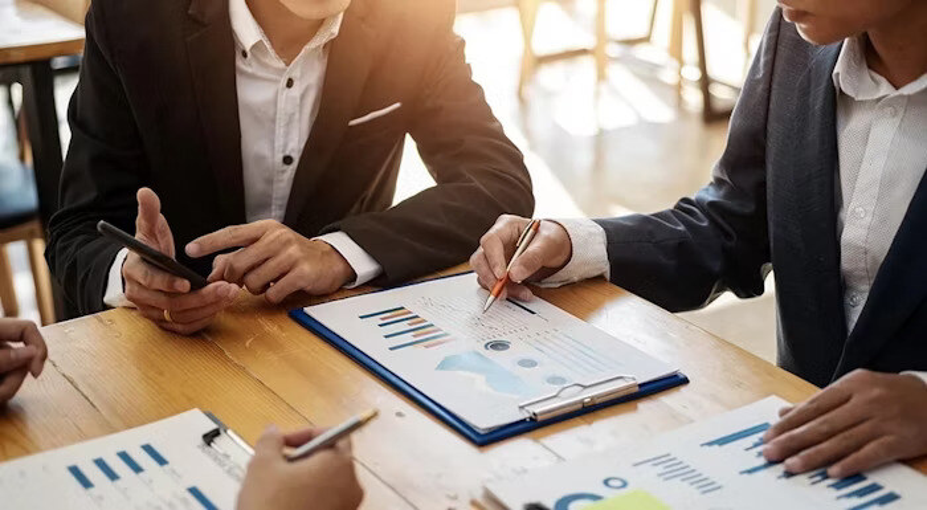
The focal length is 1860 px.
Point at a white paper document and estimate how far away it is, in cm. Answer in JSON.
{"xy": [480, 347], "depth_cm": 178.2}
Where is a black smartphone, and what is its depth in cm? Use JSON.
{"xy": [152, 255], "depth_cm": 176.4}
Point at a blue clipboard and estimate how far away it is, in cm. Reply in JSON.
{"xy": [453, 417], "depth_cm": 165.4}
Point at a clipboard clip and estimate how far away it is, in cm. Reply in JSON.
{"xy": [579, 396], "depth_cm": 167.8}
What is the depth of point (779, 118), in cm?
199.8
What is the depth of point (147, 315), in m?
1.853
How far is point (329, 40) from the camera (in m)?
2.169
